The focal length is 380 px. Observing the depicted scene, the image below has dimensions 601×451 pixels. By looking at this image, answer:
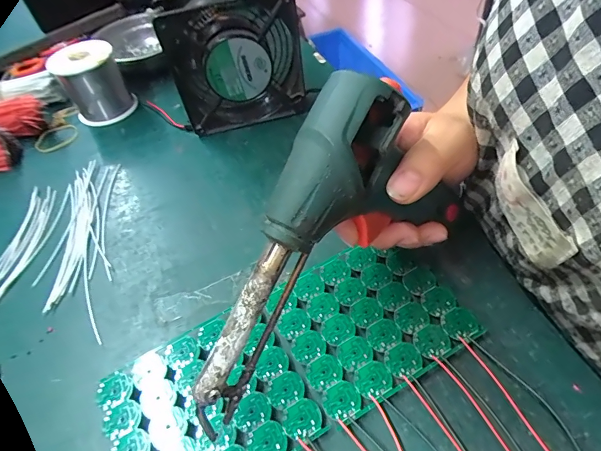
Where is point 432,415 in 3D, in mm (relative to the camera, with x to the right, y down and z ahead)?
(73, 105, 212)

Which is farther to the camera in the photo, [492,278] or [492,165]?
[492,278]

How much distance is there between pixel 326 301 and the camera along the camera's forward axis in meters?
0.255

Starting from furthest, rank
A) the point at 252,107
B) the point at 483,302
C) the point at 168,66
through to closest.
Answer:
1. the point at 168,66
2. the point at 252,107
3. the point at 483,302

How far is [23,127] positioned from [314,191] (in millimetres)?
406

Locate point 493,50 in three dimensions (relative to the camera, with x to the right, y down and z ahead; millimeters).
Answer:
(95, -86, 189)

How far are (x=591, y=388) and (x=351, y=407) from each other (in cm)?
13.4

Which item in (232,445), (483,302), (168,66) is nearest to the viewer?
(232,445)

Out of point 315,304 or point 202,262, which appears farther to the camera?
point 202,262

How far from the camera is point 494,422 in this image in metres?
0.208

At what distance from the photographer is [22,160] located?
0.404 metres

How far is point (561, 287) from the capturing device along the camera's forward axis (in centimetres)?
19.3

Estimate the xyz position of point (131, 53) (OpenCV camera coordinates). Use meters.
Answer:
(-0.237, -0.240, 0.537)

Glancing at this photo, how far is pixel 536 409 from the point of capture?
20.9 cm

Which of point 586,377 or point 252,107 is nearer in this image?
point 586,377

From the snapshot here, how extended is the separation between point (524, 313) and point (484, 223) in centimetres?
6.3

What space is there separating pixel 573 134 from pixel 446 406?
153mm

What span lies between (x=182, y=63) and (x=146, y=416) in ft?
1.313

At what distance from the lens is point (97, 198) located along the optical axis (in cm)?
35.1

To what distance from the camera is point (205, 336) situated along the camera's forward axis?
0.808 feet

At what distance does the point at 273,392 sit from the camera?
0.722ft

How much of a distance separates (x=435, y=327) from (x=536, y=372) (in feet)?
0.196

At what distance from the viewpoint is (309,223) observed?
17.0cm
